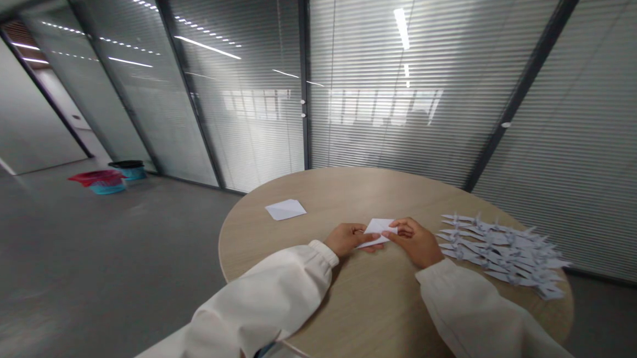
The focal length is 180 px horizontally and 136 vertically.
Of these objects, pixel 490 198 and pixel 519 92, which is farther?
pixel 490 198

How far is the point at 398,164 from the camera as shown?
3.778ft

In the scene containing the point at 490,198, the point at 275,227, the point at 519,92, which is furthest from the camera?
the point at 490,198

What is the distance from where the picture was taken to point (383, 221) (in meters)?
0.356

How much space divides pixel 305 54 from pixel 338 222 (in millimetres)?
1229

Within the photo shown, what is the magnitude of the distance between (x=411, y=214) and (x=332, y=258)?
32.0 centimetres

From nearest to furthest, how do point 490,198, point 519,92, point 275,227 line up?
point 275,227 < point 519,92 < point 490,198

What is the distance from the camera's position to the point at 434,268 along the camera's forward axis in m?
0.261

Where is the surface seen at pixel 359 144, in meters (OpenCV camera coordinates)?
(0.286, -0.320, 1.174)

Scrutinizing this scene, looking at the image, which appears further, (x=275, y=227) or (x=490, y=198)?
(x=490, y=198)

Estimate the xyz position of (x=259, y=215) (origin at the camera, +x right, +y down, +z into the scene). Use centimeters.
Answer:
(-16.2, 13.3, 51.6)

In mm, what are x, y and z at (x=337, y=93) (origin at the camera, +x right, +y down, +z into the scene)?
(790, -4654, 6905)

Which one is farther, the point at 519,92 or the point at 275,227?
the point at 519,92

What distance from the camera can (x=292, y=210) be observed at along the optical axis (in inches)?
20.78

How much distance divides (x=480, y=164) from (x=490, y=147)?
134mm

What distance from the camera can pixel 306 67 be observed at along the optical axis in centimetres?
103.8

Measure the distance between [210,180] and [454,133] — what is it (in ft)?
8.670

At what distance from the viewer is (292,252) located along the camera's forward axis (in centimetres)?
30.1

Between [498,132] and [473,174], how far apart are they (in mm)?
332

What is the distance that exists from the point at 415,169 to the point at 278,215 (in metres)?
0.995

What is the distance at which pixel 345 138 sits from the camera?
1.199 metres

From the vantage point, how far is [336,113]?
756.7cm

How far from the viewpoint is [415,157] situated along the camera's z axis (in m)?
1.077
